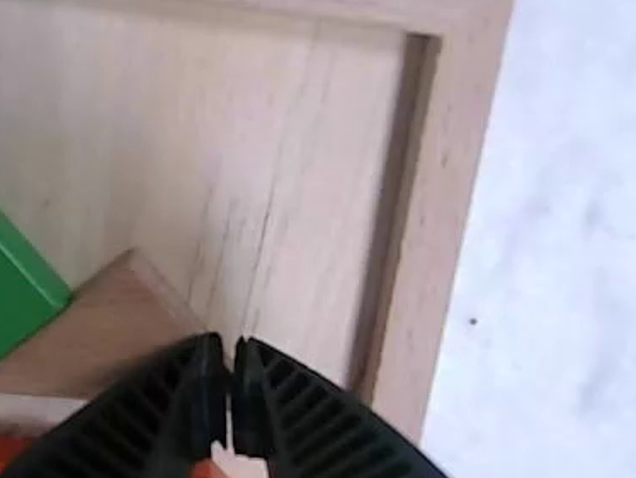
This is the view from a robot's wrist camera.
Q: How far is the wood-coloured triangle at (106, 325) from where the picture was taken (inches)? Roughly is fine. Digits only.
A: 5
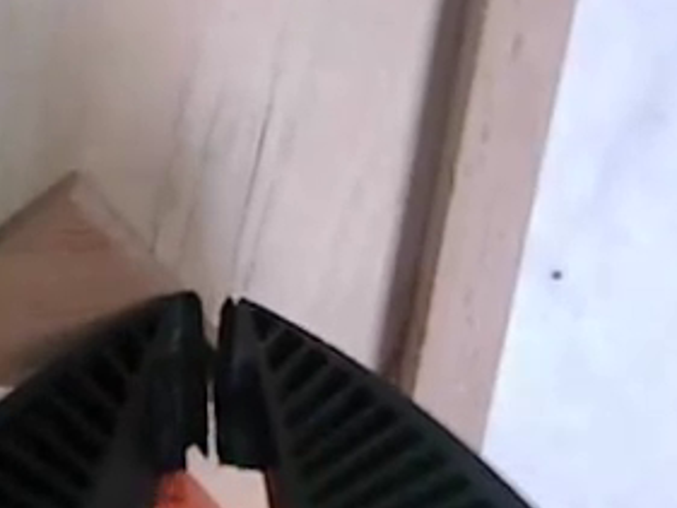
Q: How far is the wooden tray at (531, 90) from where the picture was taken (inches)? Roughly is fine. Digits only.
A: 5
